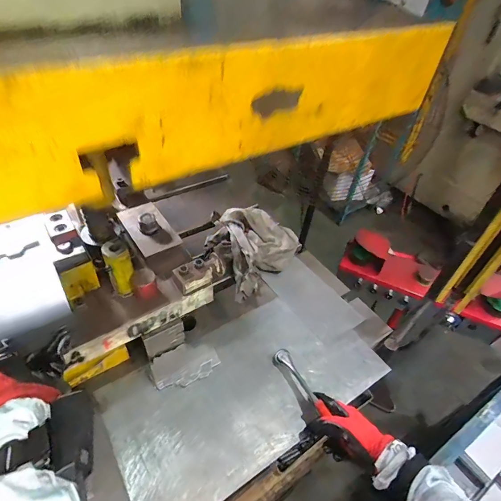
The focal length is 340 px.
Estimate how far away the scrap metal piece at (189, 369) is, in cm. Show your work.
Edges: (152, 380), (215, 350)
Actual size ≈ 13.2 cm
Apparent size = √((215 − 152)² + (380 − 350)²) = 70 px
Depth = focal length × actual size ÷ apparent size = 340 × 13.2 ÷ 70 = 64.1 cm
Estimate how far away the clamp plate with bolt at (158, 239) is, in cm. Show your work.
Edges: (133, 207), (163, 251)
Actual size ≈ 10.6 cm
Apparent size = √((163 − 133)² + (251 − 207)²) = 53 px
Depth = focal length × actual size ÷ apparent size = 340 × 10.6 ÷ 53 = 68.0 cm
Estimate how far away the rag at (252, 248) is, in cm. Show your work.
Edges: (212, 212), (257, 290)
Actual size ≈ 22.3 cm
Apparent size = √((257 − 212)² + (290 − 212)²) = 90 px
Depth = focal length × actual size ÷ apparent size = 340 × 22.3 ÷ 90 = 84.2 cm
